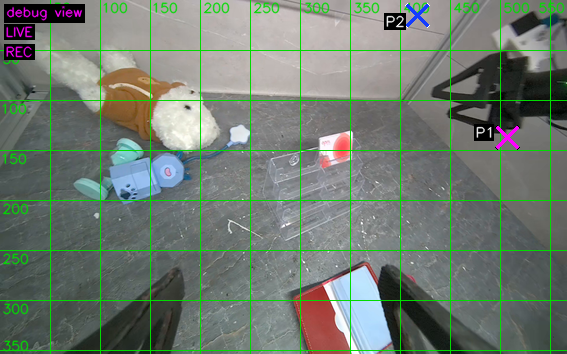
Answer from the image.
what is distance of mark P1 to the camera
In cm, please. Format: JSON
{"result_cm": 59.2}

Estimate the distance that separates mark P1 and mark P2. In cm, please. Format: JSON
{"result_cm": 43.8}

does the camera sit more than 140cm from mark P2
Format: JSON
{"result": false}

